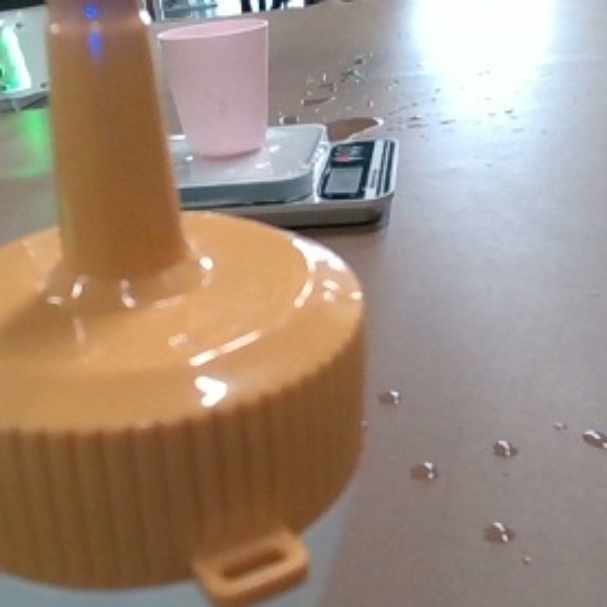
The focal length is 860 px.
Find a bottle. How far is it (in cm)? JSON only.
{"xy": [129, 388], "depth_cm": 7.0}
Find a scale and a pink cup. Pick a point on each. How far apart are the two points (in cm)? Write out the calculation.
Scale: at (306, 182), depth ≈ 55.7 cm
Pink cup: at (213, 60), depth ≈ 56.1 cm
Difference across the image ≈ 10.1 cm
Depth difference = 56.1 − 55.7 = 0.4 cm
Total distance = √(difference across the image² + depth difference²) = √(10.1² + 0.4²) = 10.1 cm
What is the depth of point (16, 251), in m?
0.087
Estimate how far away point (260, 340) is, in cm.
7.5
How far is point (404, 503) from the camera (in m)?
0.303
